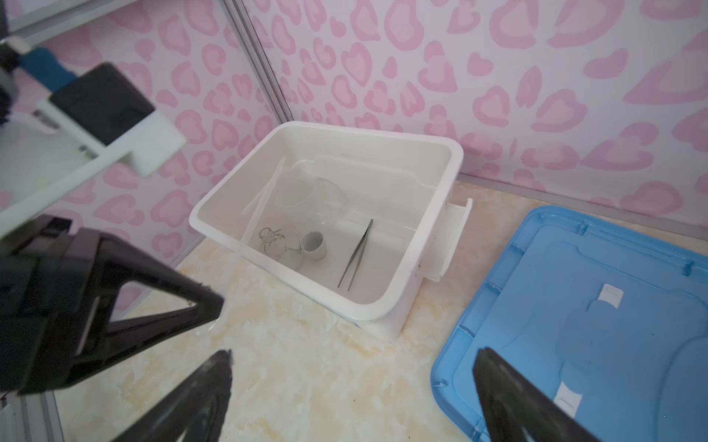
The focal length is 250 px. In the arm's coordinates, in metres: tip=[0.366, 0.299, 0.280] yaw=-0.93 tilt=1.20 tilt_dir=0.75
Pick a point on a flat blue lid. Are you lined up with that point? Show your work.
Flat blue lid: at (574, 325)
Going straight down, the gripper lands at: (411, 423)
Offset right in the picture ~ 0.210 m
Offset up in the picture ~ 0.083 m
Picture right, in the arm's axes = (cos(yaw), sin(yaw)) = (cos(-0.93), sin(-0.93)) = (0.598, -0.802)
Picture up, in the arm's axes = (-sin(yaw), cos(yaw)) = (0.802, 0.598)
Move = offset right * picture right + offset up * picture up = 0.210 * (0.598, -0.802) + 0.083 * (0.802, 0.598) = (0.192, -0.119) m
Goal = tip + move = (0.366, 0.299) + (0.192, -0.119) = (0.558, 0.180) m
Length of the move = sqrt(0.192**2 + (-0.119)**2) = 0.226 m
Lined up (within 0.02 m)? 0.226 >= 0.02, so no
